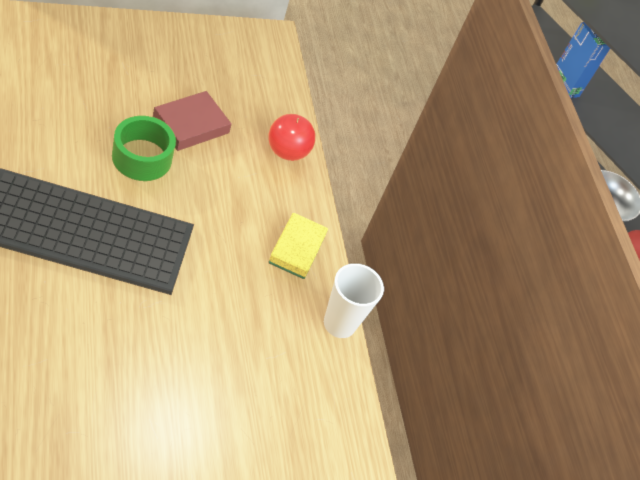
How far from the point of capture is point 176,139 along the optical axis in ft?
5.154

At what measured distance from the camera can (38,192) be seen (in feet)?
4.771

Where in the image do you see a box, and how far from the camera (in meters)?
(193, 119), 1.601 meters

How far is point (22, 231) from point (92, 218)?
4.04 inches

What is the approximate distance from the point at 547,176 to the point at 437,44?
152.2 centimetres

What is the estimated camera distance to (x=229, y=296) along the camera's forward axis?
144.5cm

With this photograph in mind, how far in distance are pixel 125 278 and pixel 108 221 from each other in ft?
0.336

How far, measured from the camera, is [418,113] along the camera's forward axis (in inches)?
112.50

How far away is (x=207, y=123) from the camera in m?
1.603

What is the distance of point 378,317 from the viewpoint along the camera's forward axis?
94.19 inches

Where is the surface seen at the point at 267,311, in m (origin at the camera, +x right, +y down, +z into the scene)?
(-0.078, 0.106, 1.446)

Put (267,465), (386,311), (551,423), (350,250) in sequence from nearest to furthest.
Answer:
(267,465) → (551,423) → (386,311) → (350,250)

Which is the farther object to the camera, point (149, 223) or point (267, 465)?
point (149, 223)

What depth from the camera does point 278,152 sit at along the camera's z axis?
1.598 metres

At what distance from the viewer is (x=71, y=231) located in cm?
142.4

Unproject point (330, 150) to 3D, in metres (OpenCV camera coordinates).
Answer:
(0.029, -0.246, 2.683)

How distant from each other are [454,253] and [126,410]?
0.884 metres

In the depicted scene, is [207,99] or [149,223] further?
[207,99]
